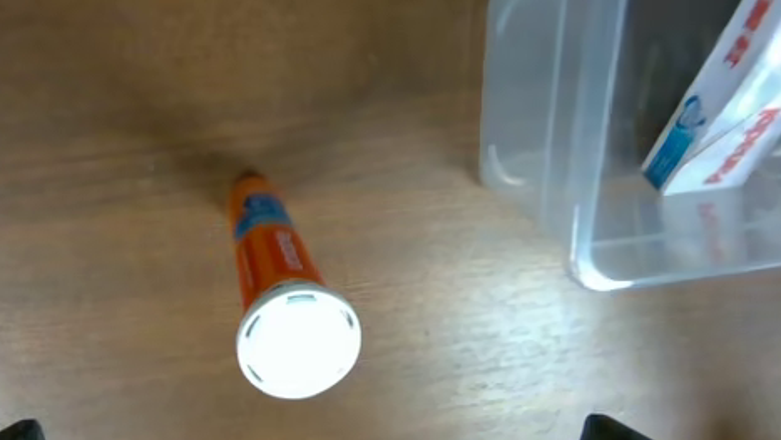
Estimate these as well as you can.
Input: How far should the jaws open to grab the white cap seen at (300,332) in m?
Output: 0.033 m
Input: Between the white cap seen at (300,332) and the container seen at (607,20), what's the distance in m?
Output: 0.144 m
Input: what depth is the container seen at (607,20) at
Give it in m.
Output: 0.178 m
